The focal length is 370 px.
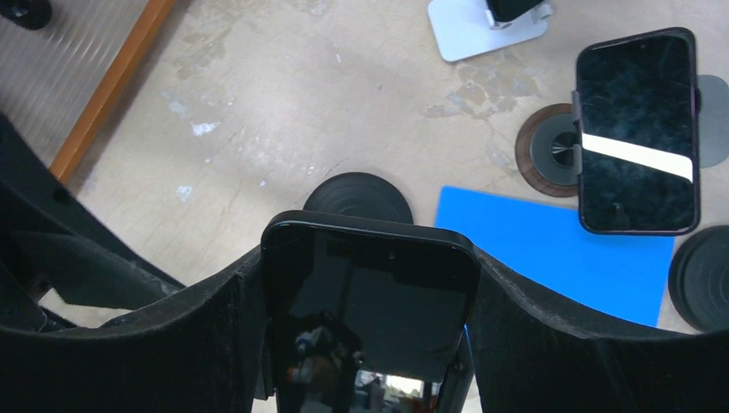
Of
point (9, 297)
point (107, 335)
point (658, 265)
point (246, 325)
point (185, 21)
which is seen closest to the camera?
point (107, 335)

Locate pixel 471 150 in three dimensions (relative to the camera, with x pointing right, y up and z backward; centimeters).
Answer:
(10.2, 6.4, -38.0)

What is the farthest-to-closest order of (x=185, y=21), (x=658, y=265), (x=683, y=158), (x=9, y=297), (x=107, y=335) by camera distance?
(x=185, y=21)
(x=658, y=265)
(x=683, y=158)
(x=9, y=297)
(x=107, y=335)

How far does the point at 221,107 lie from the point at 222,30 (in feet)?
0.27

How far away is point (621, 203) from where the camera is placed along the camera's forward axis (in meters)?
0.28

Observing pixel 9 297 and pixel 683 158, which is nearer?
pixel 9 297

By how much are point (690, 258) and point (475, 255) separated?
364mm

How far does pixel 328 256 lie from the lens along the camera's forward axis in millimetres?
123

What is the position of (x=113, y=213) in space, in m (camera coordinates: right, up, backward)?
(-0.275, -0.001, -0.395)

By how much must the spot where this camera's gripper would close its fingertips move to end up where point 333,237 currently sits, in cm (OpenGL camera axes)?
(-1.0, 0.7, 3.1)

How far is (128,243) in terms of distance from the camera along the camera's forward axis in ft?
1.29

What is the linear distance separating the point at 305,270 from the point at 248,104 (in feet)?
1.03

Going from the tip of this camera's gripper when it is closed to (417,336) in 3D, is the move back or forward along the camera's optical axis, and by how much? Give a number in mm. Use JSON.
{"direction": "back", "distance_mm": 20}

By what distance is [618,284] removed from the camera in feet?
1.20

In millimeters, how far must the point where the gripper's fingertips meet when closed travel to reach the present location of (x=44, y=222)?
137

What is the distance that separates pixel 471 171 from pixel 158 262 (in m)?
0.34

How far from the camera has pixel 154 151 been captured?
39.3 cm

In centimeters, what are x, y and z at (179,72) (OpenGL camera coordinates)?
(-20.3, 14.8, -39.1)

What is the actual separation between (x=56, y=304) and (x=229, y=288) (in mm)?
431

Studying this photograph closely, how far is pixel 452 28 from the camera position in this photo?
37.4cm

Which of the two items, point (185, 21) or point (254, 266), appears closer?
point (254, 266)

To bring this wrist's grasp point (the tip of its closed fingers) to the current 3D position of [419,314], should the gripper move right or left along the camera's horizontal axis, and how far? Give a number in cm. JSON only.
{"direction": "right", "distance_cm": 1.8}

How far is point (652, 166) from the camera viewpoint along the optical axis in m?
0.27

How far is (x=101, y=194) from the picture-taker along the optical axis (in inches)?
15.55

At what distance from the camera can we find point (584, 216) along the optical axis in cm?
29.5

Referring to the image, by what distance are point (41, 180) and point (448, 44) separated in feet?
1.13

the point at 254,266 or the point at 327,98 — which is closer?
the point at 254,266
